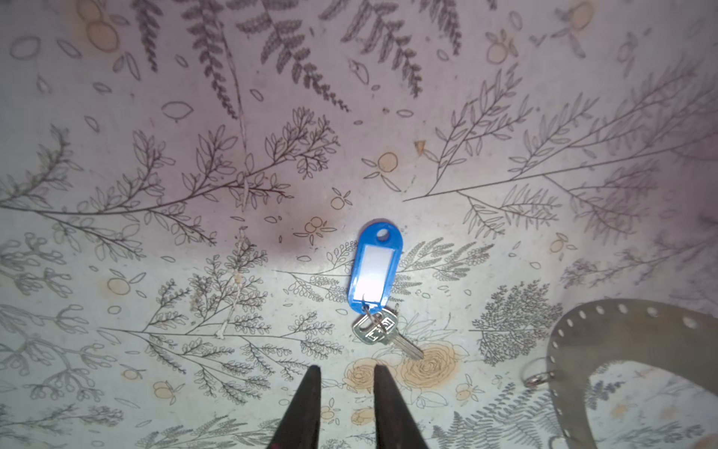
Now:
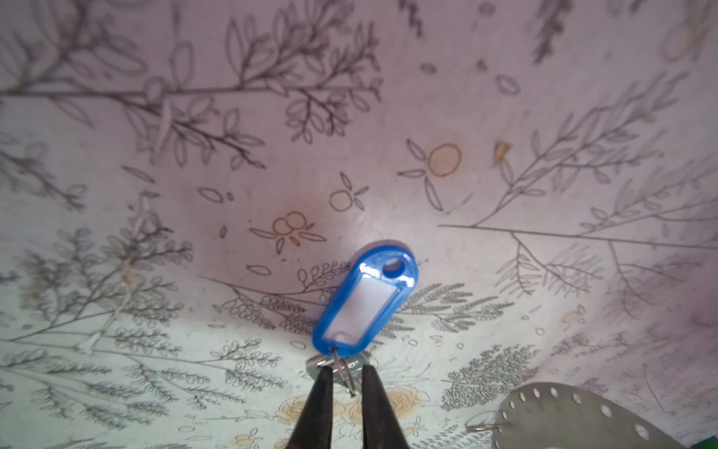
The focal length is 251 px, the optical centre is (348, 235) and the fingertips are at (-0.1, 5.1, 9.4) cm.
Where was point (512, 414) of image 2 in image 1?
[557, 354]
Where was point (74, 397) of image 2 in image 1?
[216, 376]
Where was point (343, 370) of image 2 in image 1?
[379, 328]
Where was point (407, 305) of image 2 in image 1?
[407, 263]
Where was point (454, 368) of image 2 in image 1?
[475, 316]
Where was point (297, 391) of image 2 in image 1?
[353, 355]
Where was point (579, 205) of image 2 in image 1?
[498, 159]
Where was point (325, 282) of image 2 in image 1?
[345, 258]
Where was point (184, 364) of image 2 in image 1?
[274, 339]
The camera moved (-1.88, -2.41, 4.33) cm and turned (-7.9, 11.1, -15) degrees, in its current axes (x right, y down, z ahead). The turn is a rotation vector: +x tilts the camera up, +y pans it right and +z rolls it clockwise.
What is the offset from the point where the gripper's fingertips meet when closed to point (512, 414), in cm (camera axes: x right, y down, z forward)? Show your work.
Match in image 1: (557, 354)
Lens distortion: small
Corrected for the turn = (557, 354) rotated by (7.9, -11.1, 15) degrees = (451, 339)
Disparity in y = 339 − 414 = -75 px
Pixels from centre = 339 − 235 = 104 px
Depth = (focal length × move down − pixels from centre × move ahead) / disparity = (251 × (-2.41) − 104 × 4.33) / (-75) = (-604.91 − 450.32) / (-75) = -1055.23 / (-75) = 14.1 cm
Right of the camera ≈ 9.3 cm
Down from the camera ≈ 9.4 cm
From the fingertips = (right, down, depth) − fingertips = (9.3, 9.4, 14.1) − (-0.1, 5.1, 9.4) = (9.4, 4.3, 4.7) cm
Would closing now pinch that exact spot? no
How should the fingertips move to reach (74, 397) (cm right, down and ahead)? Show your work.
Match in image 1: (216, 376)
Lens distortion: small
Corrected for the turn = (216, 376) rotated by (7.9, -11.1, 15) degrees = (125, 303)
Disparity in y = 303 − 397 = -94 px
Pixels from centre = 303 − 235 = 68 px
Depth = (focal length × move down − pixels from centre × move ahead) / disparity = (251 × (-2.41) − 68 × 4.33) / (-94) = (-604.91 − 294.44) / (-94) = -899.35 / (-94) = 9.6 cm
Right of the camera ≈ -10.5 cm
Down from the camera ≈ 5.8 cm
From the fingertips = (right, down, depth) − fingertips = (-10.5, 5.8, 9.6) − (-0.1, 5.1, 9.4) = (-10.4, 0.7, 0.2) cm
Would closing now pinch that exact spot? no
